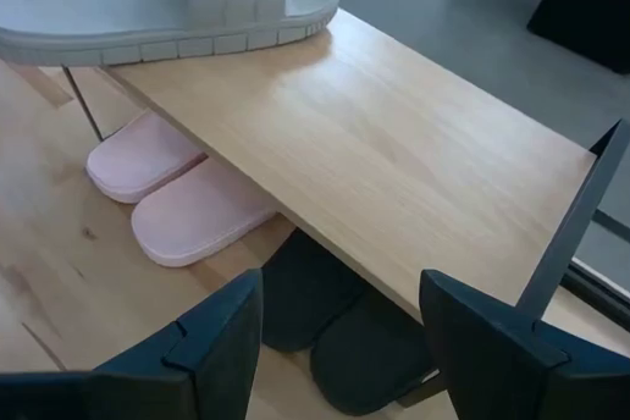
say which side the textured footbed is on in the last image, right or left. left
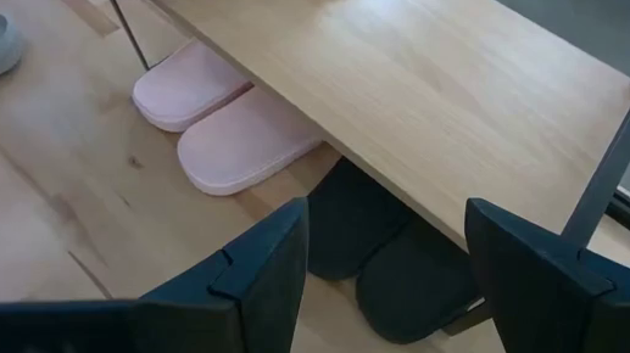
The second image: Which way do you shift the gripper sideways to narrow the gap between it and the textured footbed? left
